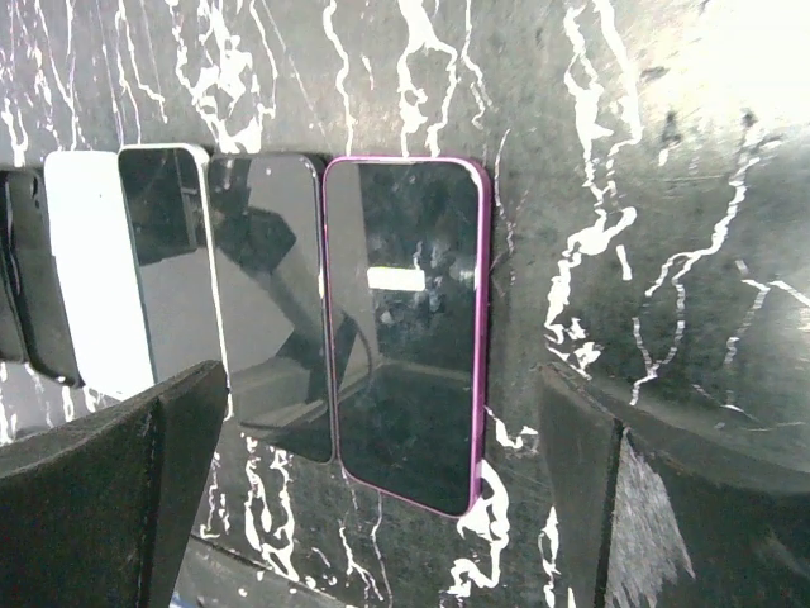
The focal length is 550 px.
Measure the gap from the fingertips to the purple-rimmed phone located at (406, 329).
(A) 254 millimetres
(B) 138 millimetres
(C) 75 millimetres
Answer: C
